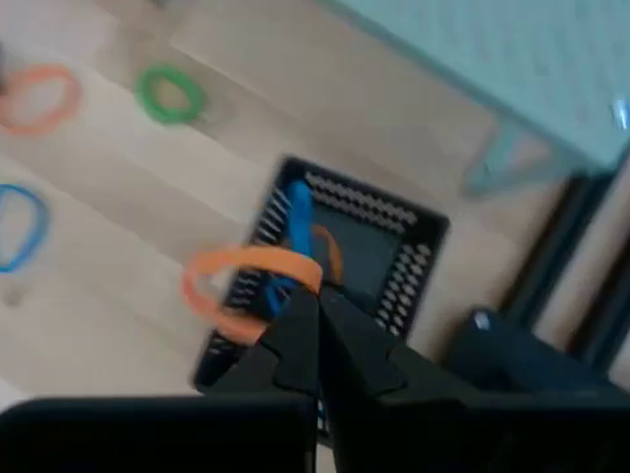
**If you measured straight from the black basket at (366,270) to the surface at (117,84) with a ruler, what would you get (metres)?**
About 0.240 m.

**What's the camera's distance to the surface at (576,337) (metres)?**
Looks like 0.310 m.

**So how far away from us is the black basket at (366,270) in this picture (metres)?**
Somewhere near 0.315 m.

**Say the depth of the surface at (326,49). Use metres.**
The camera is 0.331 m from the surface at (326,49).

